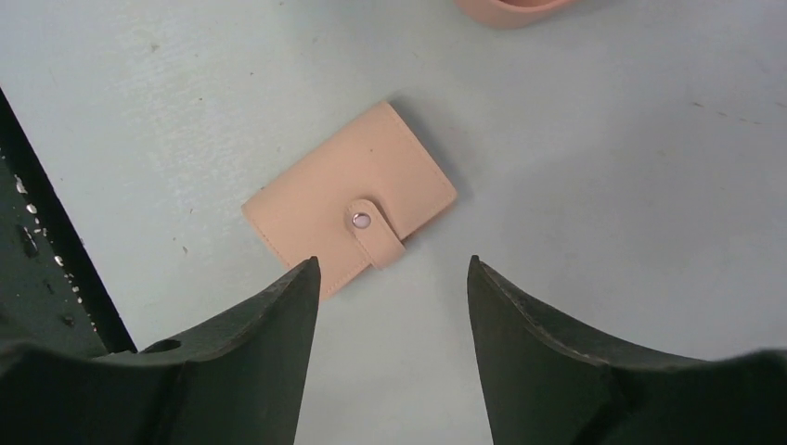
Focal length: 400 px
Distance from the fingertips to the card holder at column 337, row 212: 8.7 cm.
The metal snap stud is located 8.1 cm from the end effector's fingertips.
